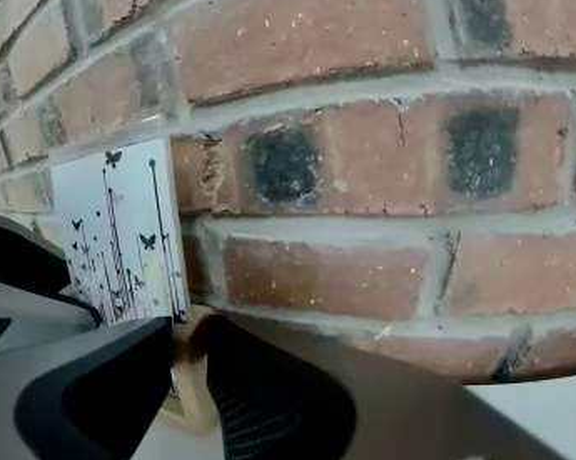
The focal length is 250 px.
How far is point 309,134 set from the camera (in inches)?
4.12

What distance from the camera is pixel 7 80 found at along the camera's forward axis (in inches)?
4.33

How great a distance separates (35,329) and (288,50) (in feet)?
0.56

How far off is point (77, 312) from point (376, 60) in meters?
0.18

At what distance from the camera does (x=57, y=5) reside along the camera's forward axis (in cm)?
7.8

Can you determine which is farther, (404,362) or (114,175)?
(404,362)

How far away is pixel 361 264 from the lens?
129 millimetres

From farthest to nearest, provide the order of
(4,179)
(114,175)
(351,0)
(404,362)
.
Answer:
(4,179), (404,362), (114,175), (351,0)

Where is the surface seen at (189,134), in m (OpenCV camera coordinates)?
(-0.047, -0.048, 0.113)

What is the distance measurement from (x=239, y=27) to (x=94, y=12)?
9.6 cm

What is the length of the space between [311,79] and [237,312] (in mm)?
141

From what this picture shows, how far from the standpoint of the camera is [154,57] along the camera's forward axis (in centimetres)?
9.5

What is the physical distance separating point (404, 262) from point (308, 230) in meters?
0.05

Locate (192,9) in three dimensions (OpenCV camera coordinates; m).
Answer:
(-0.035, -0.100, 0.083)

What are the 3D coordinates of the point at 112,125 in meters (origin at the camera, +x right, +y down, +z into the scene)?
(-0.102, -0.063, 0.118)

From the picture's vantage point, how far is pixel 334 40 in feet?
0.28

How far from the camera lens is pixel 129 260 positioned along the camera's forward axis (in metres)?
0.11

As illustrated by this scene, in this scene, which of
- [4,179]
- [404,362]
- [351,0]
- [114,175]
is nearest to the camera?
[351,0]

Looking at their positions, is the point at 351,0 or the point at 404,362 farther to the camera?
the point at 404,362

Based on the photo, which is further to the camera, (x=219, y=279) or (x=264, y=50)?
(x=219, y=279)

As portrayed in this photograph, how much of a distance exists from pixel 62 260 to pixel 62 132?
0.10 metres

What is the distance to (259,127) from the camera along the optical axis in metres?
0.11

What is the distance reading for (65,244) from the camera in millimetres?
110
